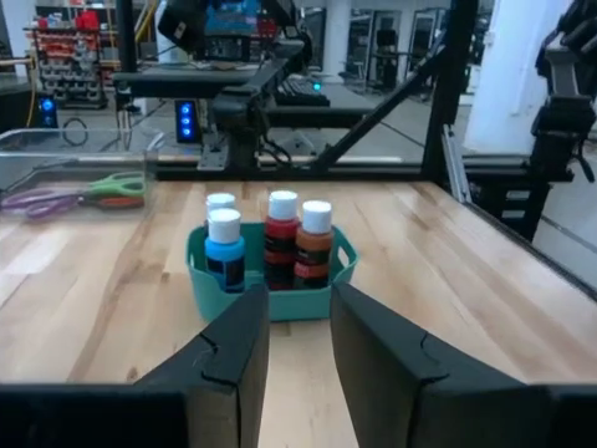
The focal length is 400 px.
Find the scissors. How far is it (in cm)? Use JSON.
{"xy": [116, 192], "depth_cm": 56.4}
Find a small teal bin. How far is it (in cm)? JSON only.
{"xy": [295, 305], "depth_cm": 35.7}
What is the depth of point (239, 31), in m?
1.345
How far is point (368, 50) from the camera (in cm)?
441.1
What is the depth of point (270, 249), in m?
0.395
